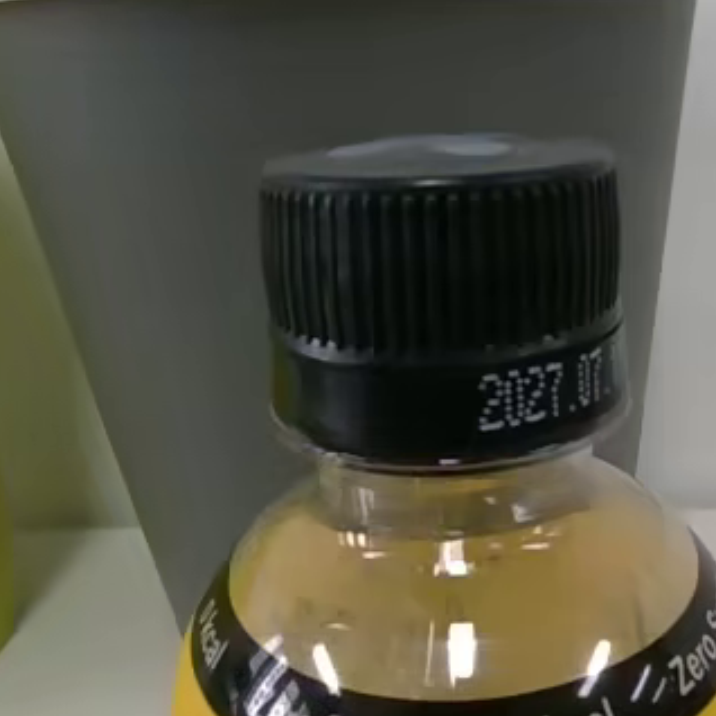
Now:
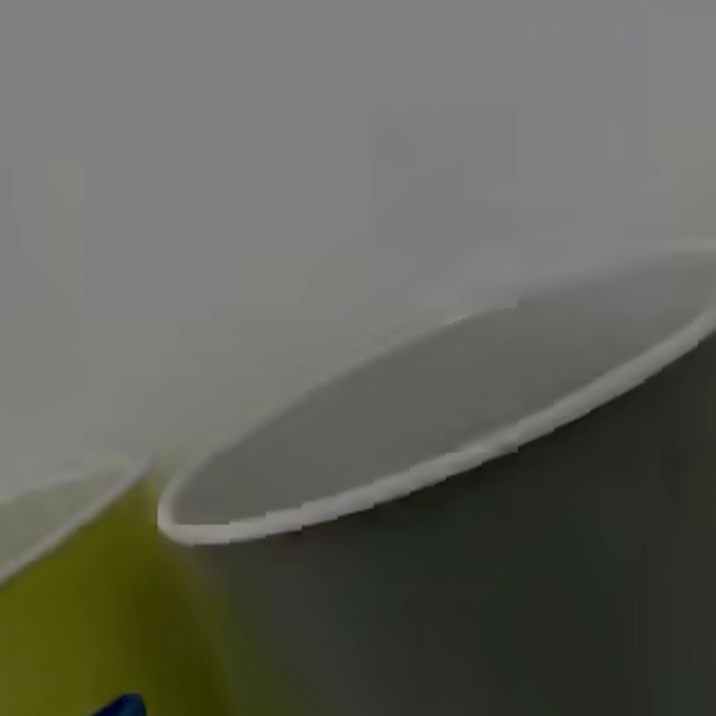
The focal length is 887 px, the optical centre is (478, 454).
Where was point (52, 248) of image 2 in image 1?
out of view
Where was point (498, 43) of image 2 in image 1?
out of view
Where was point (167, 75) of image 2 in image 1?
out of view
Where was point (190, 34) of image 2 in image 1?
out of view
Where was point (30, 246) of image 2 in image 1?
out of view
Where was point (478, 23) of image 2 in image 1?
out of view
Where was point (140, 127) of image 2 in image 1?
out of view
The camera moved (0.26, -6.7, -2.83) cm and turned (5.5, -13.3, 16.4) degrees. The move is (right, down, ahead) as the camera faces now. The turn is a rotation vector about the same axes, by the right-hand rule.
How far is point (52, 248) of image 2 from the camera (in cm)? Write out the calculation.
In image 1: out of view, so can't triangulate
Depth by eye ≈ 37.1 cm
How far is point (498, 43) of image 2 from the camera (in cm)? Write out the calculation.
In image 1: out of view, so can't triangulate
Depth by eye ≈ 32.5 cm
